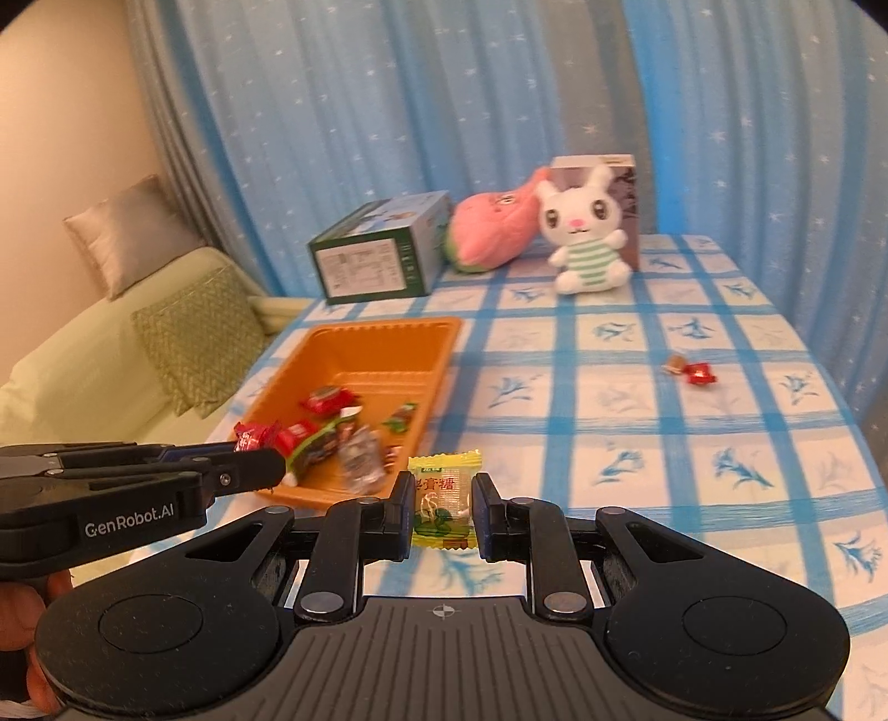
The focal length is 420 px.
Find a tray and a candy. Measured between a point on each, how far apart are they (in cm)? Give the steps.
Tray: pixel (393, 364), depth ≈ 53.5 cm
Candy: pixel (325, 401), depth ≈ 47.3 cm
Difference across the image ≈ 8.7 cm
Depth difference = 53.5 - 47.3 = 6.2 cm
Straight-line distance = sqrt(difference across the image^2 + depth difference^2) = sqrt(8.7^2 + 6.2^2) = 10.7 cm
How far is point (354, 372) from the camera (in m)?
0.559
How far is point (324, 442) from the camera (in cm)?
42.8
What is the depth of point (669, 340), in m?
0.465
